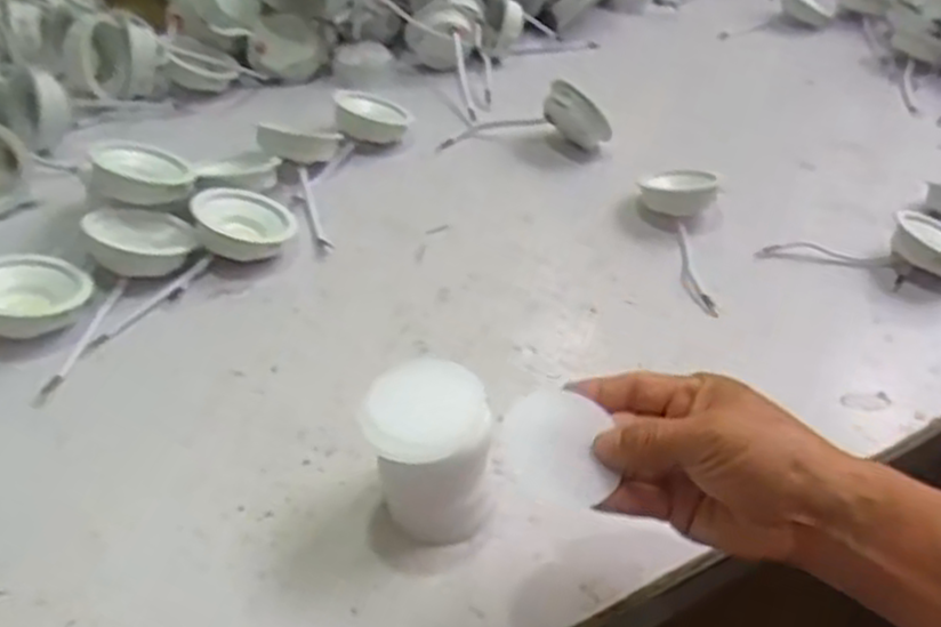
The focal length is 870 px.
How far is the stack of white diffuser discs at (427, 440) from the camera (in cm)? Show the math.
Edges: (427, 359), (427, 546)
True size ≈ 9.9 cm
Apparent size = 546 - 359 = 187 px
Depth = focal length × true size / apparent size = 870 × 9.9 / 187 = 46.1 cm
